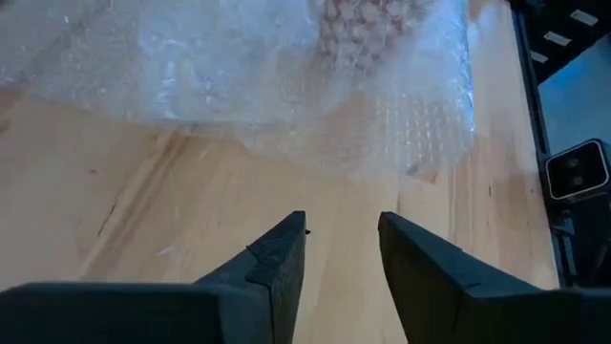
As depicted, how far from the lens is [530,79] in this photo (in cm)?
37.5

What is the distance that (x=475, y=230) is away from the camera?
0.247 metres

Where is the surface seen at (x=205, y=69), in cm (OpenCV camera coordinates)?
(-8.4, -8.7, 25.2)

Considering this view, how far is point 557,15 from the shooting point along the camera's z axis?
0.510 meters

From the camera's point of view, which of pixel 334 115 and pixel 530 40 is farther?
pixel 530 40

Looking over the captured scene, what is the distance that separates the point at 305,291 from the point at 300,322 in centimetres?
1.8

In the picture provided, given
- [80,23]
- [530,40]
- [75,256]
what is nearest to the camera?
[75,256]

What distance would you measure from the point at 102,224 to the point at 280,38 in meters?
0.216

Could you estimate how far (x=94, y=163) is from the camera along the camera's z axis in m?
0.195

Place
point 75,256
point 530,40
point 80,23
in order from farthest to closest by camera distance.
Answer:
point 530,40 → point 80,23 → point 75,256

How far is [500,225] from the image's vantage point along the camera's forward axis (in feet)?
0.838

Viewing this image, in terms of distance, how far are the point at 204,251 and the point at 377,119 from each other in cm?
18.1

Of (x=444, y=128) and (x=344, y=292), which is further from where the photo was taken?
(x=444, y=128)

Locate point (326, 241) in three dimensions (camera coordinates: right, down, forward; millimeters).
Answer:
(12, 44, 210)

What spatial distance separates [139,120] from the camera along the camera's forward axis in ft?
0.711

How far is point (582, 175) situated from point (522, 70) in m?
0.188

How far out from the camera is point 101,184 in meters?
0.190

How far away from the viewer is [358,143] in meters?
0.257

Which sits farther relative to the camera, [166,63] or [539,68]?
[539,68]

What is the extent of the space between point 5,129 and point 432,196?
0.985ft

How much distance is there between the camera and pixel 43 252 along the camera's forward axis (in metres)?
0.166

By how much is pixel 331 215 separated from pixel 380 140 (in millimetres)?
86

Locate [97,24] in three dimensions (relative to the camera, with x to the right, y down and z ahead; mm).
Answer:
(-169, -122, 245)
